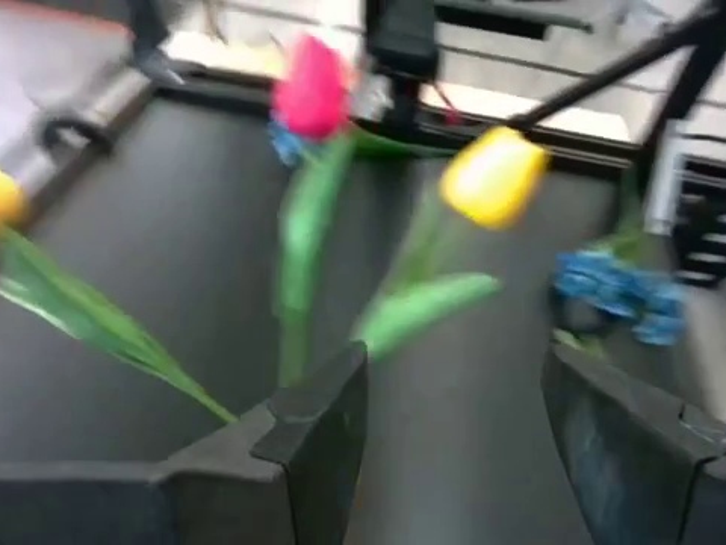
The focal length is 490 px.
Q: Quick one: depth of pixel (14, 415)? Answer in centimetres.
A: around 43.2 cm
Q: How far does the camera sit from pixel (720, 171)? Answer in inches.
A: around 27.8 in
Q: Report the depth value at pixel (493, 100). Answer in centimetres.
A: around 78.5 cm
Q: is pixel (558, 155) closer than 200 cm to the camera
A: yes
